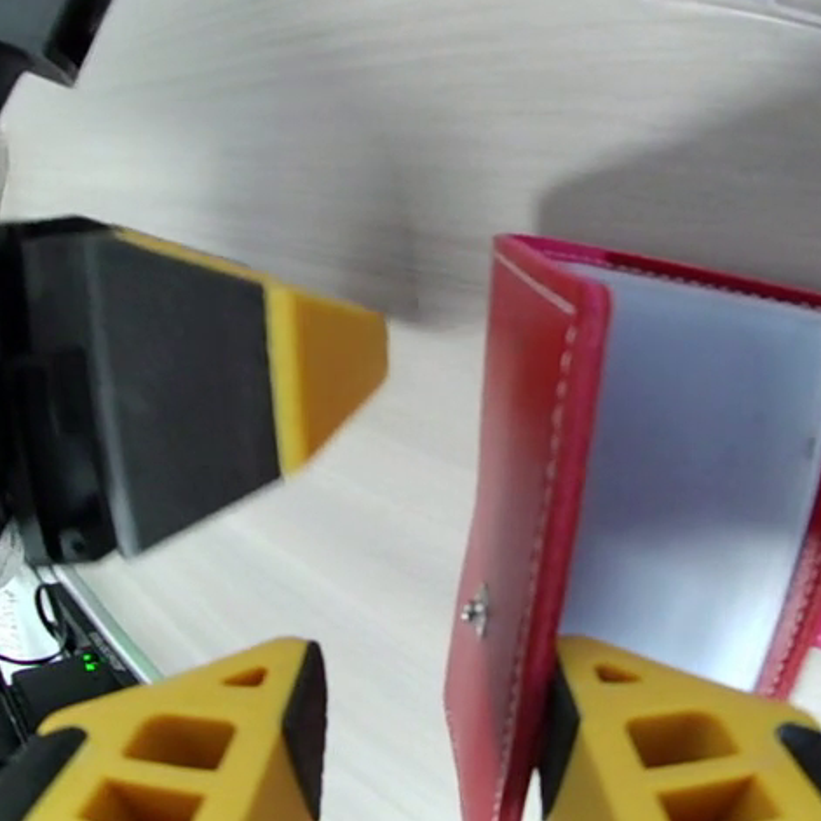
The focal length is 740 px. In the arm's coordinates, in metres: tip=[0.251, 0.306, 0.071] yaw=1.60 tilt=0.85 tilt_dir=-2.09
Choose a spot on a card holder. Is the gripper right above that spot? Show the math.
Card holder: pixel (691, 468)
Going straight down, the gripper lands at: (500, 648)
Offset right in the image: about 0.010 m
Offset up in the image: about 0.020 m
Image right, in the arm's axes = (cos(yaw), sin(yaw)) = (cos(1.60), sin(1.60)) = (-0.029, 1.000)
Image up, in the arm's axes = (-sin(yaw), cos(yaw)) = (-1.000, -0.029)
Move = offset right * image right + offset up * image up = 0.010 * (-0.029, 1.000) + 0.020 * (-1.000, -0.029) = (-0.020, 0.009) m
Target = tip + move = (0.251, 0.306) + (-0.020, 0.009) = (0.231, 0.315) m
Distance to move = sqrt((-0.020)^2 + 0.009^2) = 0.022 m
Lined up (within 0.02 m)? 0.022 >= 0.02, so no
